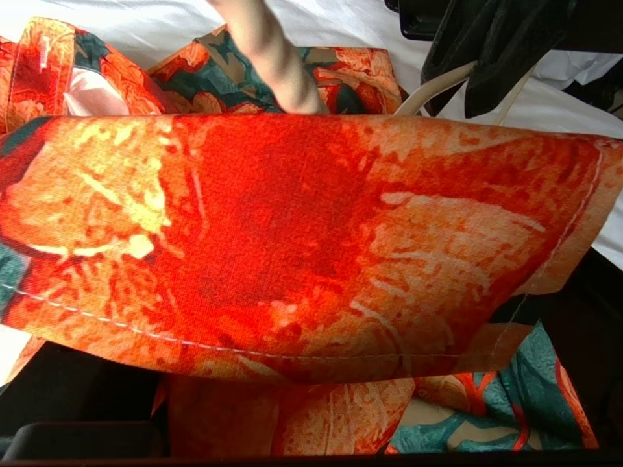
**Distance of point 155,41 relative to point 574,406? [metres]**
0.417 m

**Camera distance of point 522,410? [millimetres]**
243 mm

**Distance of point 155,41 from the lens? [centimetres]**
36.9 cm

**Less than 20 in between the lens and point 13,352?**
yep

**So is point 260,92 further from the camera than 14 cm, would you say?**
yep

